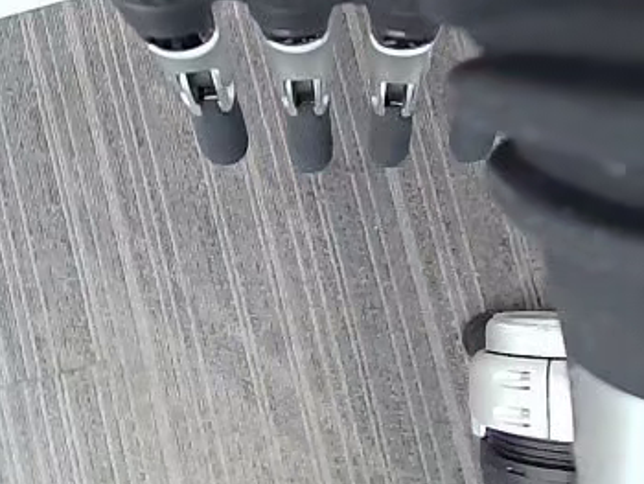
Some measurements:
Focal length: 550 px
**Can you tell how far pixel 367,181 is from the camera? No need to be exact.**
61 cm

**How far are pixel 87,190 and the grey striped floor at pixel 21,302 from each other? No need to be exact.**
14 cm

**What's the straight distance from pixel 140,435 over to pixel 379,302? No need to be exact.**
29 cm

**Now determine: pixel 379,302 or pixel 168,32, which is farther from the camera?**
Pixel 379,302

